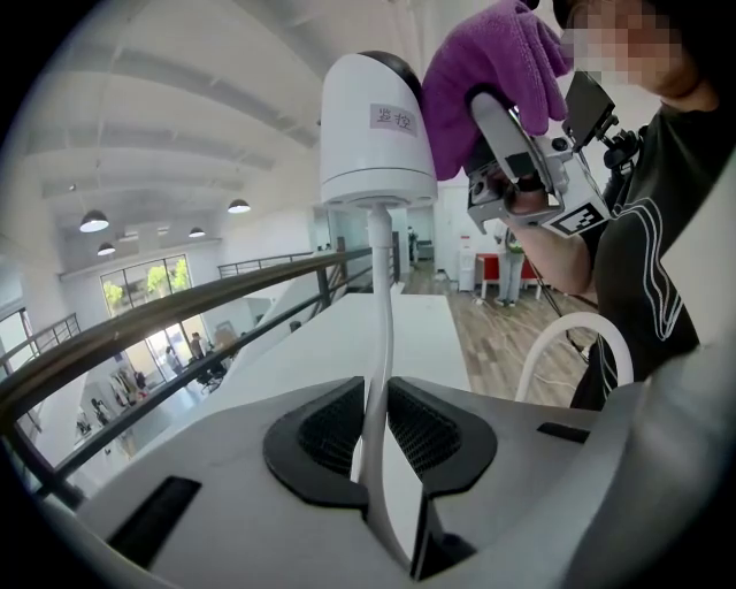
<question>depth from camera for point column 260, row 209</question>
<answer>4.91 m.</answer>
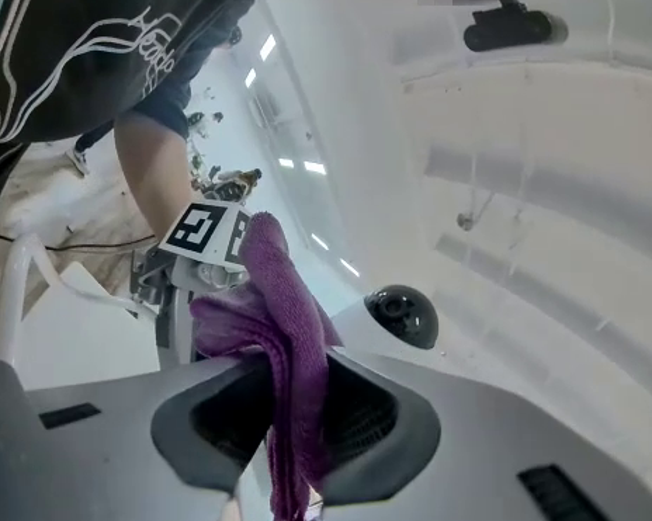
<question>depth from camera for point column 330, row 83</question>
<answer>2.01 m.</answer>
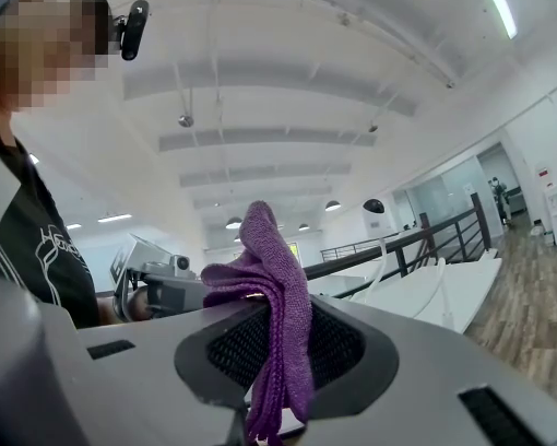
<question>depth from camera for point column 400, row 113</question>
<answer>2.93 m.</answer>
